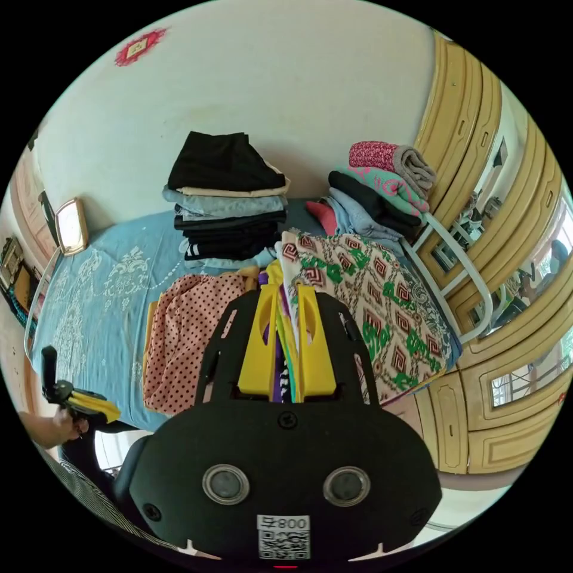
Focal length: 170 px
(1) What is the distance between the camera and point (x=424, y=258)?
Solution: 0.797 m
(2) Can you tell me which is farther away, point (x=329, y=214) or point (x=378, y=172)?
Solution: Point (x=329, y=214)
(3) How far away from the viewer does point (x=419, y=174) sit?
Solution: 0.439 m
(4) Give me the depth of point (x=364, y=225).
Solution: 0.587 m
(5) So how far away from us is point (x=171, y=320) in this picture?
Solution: 0.406 m
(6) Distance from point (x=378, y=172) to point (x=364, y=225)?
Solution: 0.213 m
